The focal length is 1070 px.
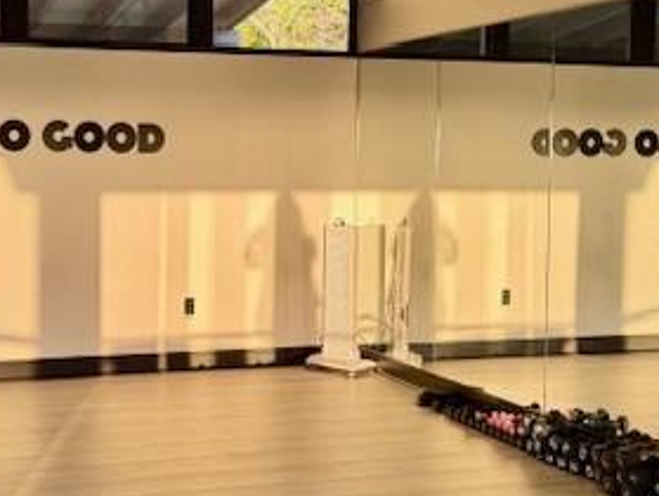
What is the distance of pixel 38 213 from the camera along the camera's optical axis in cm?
664

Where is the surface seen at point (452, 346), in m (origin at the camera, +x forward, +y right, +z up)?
(6.85, 0.74, -0.60)

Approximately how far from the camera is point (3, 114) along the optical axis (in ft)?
21.2

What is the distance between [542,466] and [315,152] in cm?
295

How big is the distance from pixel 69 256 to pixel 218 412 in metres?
1.53

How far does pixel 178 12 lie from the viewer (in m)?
7.07

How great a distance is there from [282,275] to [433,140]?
1.39 meters

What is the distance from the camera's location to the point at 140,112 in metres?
6.88

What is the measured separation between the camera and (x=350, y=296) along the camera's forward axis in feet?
24.0

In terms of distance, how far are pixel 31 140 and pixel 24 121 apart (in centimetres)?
13

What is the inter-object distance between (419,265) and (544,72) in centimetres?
161

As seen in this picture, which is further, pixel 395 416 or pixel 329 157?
pixel 329 157

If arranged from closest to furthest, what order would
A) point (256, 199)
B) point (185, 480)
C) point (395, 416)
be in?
point (185, 480) < point (395, 416) < point (256, 199)

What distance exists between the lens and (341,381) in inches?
278

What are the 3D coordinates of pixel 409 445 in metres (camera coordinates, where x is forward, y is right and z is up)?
(5.58, 0.39, -1.00)

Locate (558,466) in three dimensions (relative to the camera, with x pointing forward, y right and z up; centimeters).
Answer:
(529, 106, -102)

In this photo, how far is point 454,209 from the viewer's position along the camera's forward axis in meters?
6.89

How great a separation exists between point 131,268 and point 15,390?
113 cm

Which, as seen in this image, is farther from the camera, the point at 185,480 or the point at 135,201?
the point at 135,201

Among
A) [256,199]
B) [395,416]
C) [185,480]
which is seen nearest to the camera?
[185,480]

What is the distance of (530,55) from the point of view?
6239 mm

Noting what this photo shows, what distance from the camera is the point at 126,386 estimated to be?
6.65 meters
